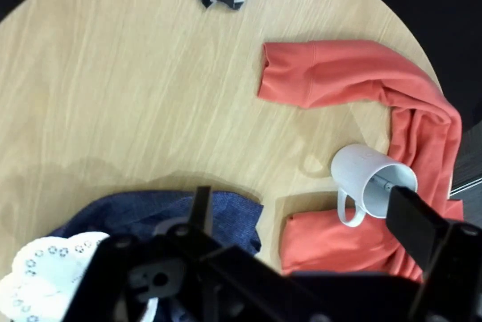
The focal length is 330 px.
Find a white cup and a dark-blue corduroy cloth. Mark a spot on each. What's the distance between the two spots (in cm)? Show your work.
White cup: at (366, 171), depth ≈ 48.2 cm
Dark-blue corduroy cloth: at (126, 213), depth ≈ 53.5 cm
Difference in the image plane ≈ 37.7 cm
Depth difference = 53.5 - 48.2 = 5.3 cm
Straight-line distance = √(difference in the image plane² + depth difference²) = √(37.7² + 5.3²) = 38.1 cm
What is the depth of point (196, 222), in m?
0.125
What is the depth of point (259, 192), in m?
0.584
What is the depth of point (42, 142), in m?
0.505
